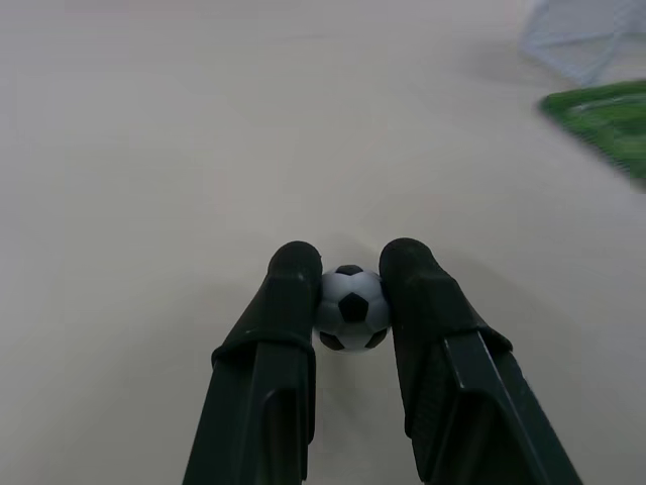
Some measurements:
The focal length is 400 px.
- Based on this photo, what's the distance between point (x=225, y=351) and the soccer ball located at (x=351, y=307) (centimeters)? No need to be exact.
- It comes to 3 centimetres.
- Tell me the distance from the viewpoint to the soccer ball located at (x=351, y=307). (in centimeters) No need to be exact.
- It's roughly 8 centimetres from the lens.
- Work out how far point (x=629, y=82) is from the camera's viewpoint. (in centimeters) No need to be exact.
- The camera is 21 centimetres from point (x=629, y=82).
- the depth at point (x=236, y=333) (centimeters)? No need to be exact.
- Close to 6 centimetres.
- What's the distance between point (x=586, y=81) and point (x=620, y=82) (centimeters)? No need to be exact.
- That's roughly 2 centimetres.
- Find the distance between point (x=286, y=265) and the camera. (in centimeters) No need to be exact.
- About 8 centimetres.
